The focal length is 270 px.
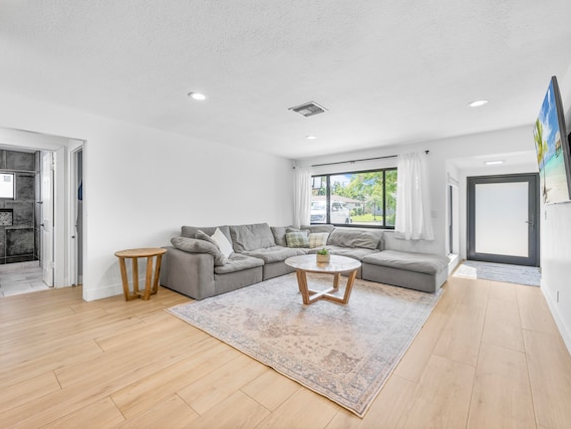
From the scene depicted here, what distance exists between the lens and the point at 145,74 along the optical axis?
8.07 ft

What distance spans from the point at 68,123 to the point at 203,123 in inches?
61.8

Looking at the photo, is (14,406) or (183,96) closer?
(14,406)

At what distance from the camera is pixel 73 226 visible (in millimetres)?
4177

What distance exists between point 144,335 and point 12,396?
92cm

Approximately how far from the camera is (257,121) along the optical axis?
3716 mm

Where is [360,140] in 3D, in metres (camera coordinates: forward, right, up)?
(4.65, 1.33, 1.31)

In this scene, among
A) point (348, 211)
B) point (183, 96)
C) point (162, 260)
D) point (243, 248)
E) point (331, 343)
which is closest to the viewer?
point (331, 343)

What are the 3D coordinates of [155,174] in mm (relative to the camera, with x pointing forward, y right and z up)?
(4136, -1989, 614)

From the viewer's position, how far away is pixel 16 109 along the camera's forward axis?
118 inches

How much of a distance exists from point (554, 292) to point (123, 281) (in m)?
5.10

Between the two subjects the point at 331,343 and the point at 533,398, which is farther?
the point at 331,343

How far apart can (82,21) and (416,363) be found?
11.2ft

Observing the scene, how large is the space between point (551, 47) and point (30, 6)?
11.7 feet

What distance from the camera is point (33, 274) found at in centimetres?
485

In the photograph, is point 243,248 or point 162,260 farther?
point 243,248

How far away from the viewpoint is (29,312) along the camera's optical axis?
10.2 ft

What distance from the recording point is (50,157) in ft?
14.1

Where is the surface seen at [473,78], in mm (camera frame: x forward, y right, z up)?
(2424, 1747, 1259)

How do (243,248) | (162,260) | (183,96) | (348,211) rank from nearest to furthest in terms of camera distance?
(183,96)
(162,260)
(243,248)
(348,211)

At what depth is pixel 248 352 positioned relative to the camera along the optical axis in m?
2.25

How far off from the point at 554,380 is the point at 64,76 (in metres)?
4.70

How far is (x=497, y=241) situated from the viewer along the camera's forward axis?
564cm
